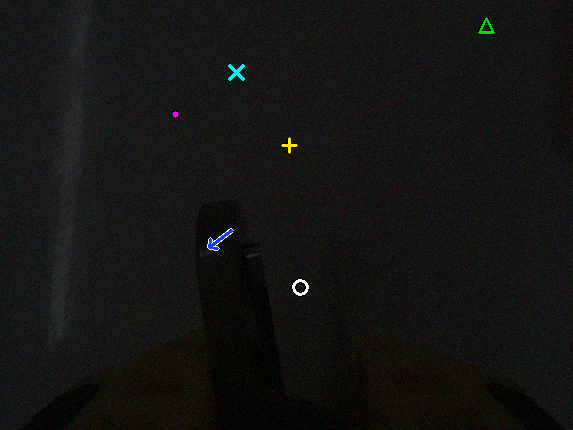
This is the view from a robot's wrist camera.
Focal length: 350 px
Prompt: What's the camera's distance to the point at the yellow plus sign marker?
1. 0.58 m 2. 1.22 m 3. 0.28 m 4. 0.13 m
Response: 4

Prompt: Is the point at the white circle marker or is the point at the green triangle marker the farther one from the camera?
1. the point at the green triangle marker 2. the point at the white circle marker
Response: 1

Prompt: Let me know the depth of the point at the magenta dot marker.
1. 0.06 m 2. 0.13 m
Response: 2

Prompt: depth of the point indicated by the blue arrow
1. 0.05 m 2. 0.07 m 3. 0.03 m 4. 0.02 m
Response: 2

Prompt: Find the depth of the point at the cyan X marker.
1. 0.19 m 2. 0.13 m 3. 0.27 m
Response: 2

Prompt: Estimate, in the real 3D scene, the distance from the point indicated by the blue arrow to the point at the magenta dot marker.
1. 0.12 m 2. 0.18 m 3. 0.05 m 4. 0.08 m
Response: 4

